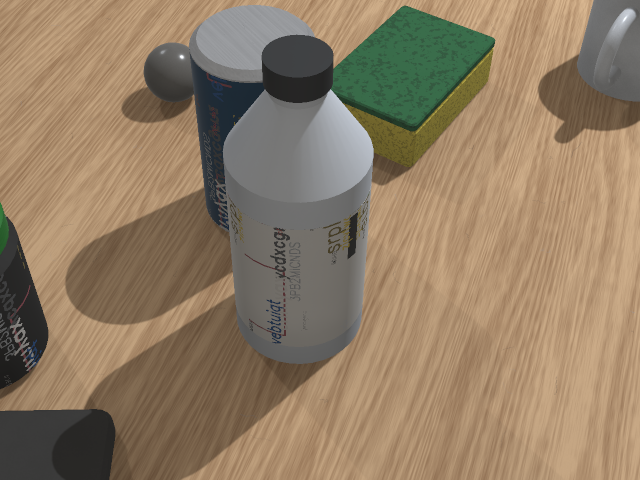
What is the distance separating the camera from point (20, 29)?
0.69m

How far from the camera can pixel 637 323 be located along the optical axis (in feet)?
1.65

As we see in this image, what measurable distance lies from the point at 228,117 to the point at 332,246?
100mm

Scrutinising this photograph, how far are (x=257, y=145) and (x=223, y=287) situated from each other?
142mm

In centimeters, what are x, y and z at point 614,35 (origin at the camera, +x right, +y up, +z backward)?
(18.5, 12.9, -57.8)

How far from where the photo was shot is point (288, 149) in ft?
1.28

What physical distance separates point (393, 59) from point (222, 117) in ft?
0.57

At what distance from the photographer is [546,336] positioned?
49.7cm

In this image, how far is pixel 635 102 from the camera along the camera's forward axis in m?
0.64

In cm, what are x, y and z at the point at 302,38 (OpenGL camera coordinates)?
(-0.7, 8.6, -39.0)

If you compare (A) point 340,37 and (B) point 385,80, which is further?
(A) point 340,37

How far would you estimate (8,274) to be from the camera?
1.396 feet

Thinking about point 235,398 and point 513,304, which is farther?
point 513,304

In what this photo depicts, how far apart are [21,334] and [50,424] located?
0.05m

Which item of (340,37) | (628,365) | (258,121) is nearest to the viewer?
(258,121)

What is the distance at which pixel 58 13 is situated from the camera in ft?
2.31

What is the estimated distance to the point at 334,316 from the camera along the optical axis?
46.2 centimetres

